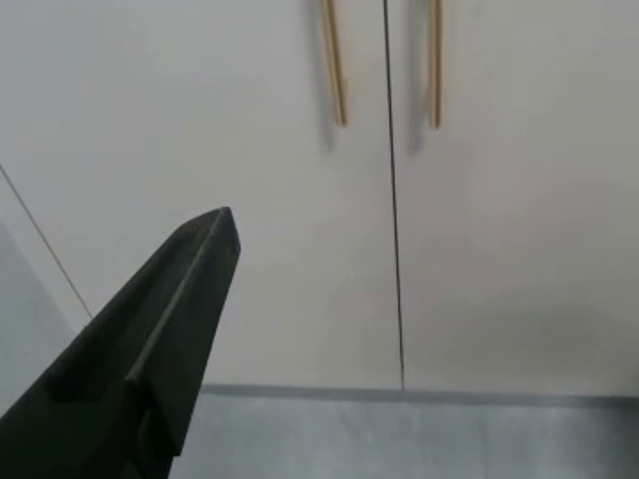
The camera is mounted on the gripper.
point (546, 377) depth value: 76.5 cm
point (220, 400) distance from viewpoint: 101.5 cm
estimated depth of point (377, 4): 43.6 cm
point (7, 246) depth value: 69.6 cm
Euclidean distance point (7, 246) to point (220, 400): 45.5 cm
point (510, 366) distance to camera: 75.8 cm
